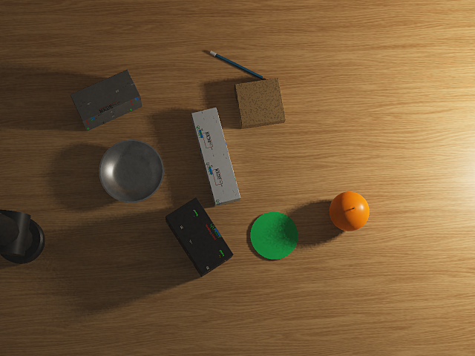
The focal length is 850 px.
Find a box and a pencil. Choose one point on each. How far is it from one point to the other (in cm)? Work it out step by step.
Box: at (260, 103), depth ≈ 170.2 cm
Pencil: at (237, 65), depth ≈ 173.7 cm
Offset across the image ≈ 9.3 cm
Depth offset = 173.7 - 170.2 = 3.5 cm
Straight-line distance = sqrt(offset across the image^2 + depth offset^2) = sqrt(9.3^2 + 3.5^2) = 9.9 cm
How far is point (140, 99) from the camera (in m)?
1.657
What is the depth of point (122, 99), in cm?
163.5
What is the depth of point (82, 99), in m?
1.629
